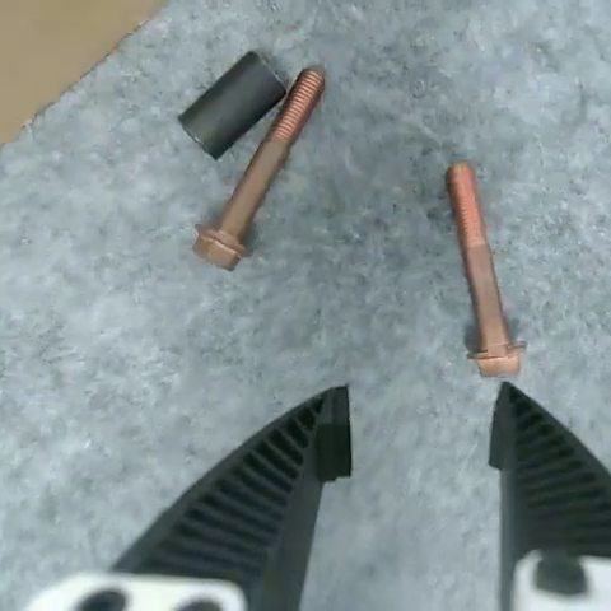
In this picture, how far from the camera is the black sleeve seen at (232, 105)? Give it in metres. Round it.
About 0.19 metres.
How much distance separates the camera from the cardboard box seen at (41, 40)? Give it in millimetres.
About 174 millimetres.
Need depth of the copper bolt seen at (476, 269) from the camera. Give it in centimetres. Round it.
About 20 centimetres.
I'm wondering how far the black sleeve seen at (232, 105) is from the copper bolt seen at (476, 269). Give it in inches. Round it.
About 4 inches.
